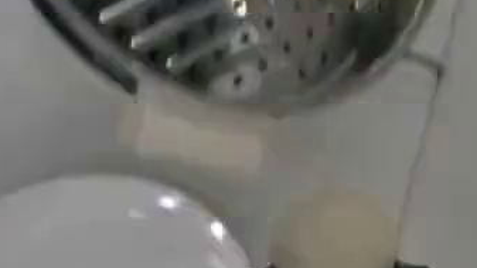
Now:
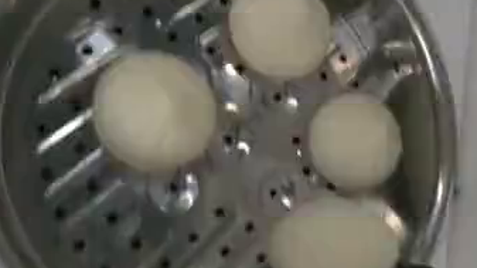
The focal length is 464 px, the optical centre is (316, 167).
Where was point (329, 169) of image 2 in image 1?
out of view
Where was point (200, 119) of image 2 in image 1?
out of view
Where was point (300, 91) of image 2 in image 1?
out of view
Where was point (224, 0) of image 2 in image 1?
out of view
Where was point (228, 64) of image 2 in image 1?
out of view
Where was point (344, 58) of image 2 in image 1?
out of view
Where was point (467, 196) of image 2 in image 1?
[450, 80]
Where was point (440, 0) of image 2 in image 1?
out of view
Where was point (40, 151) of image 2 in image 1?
out of view
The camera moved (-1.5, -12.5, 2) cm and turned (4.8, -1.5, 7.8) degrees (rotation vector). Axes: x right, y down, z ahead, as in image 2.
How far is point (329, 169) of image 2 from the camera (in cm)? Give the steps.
Same point in image 1: out of view, so can't triangulate
Depth by eye: about 34.9 cm
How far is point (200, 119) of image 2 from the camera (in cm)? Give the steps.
Same point in image 1: out of view, so can't triangulate
Depth by eye: about 28.2 cm
